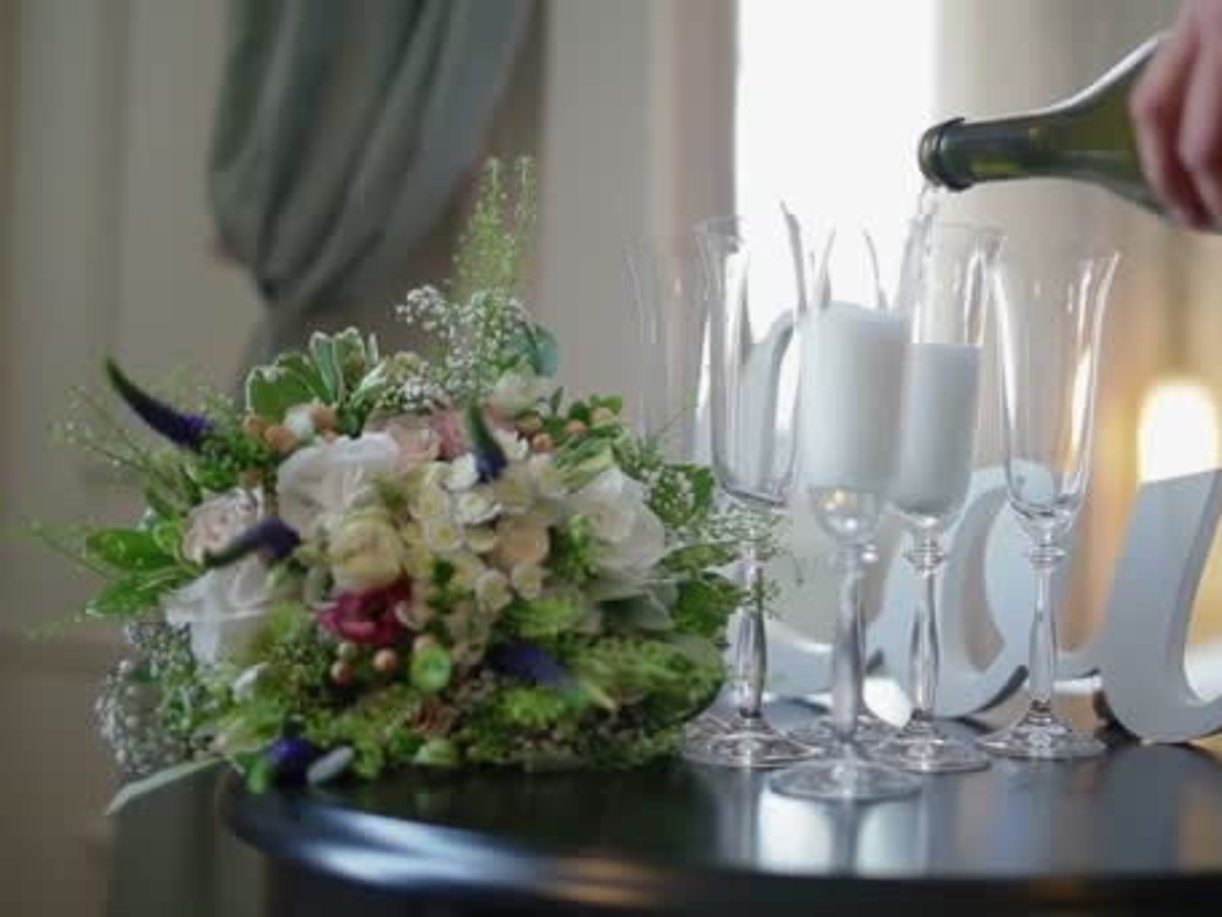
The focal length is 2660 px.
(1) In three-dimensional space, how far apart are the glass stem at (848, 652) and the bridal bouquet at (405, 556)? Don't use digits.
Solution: eight inches
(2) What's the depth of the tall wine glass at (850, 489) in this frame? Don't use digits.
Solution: forty-six inches
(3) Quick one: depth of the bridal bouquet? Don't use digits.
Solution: forty-eight inches
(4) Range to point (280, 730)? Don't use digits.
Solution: forty-seven inches
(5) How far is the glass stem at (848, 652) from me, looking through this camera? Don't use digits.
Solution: forty-five inches
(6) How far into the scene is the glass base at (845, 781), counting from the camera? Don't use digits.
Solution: forty-six inches
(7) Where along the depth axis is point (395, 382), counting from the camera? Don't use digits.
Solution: fifty-one inches
